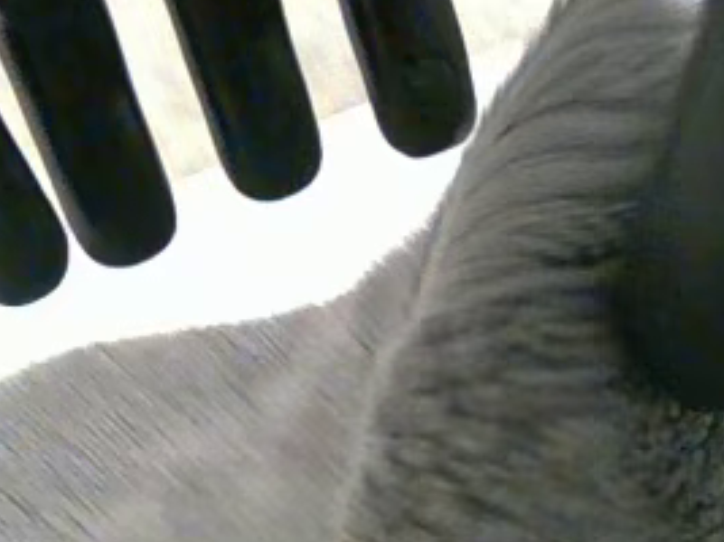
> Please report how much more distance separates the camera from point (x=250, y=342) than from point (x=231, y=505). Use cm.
Roughly 4.6 cm
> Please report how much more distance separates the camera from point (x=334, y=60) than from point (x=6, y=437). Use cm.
Roughly 48.6 cm
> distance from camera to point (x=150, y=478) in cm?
Roughly 25.5 cm
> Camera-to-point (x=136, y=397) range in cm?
Roughly 27.3 cm
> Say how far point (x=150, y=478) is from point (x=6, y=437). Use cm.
Roughly 3.6 cm
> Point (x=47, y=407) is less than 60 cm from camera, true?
Yes
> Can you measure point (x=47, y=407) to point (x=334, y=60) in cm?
Roughly 51.3 cm
